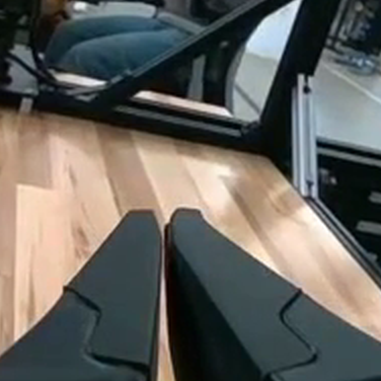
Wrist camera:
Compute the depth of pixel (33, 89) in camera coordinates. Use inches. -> 28.8
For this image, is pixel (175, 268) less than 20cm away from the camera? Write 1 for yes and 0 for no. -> 1
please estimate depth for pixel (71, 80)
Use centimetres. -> 79.2
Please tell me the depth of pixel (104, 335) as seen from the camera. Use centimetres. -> 6.6
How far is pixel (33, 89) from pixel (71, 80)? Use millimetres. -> 71
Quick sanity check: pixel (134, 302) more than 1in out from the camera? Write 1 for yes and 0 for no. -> 1
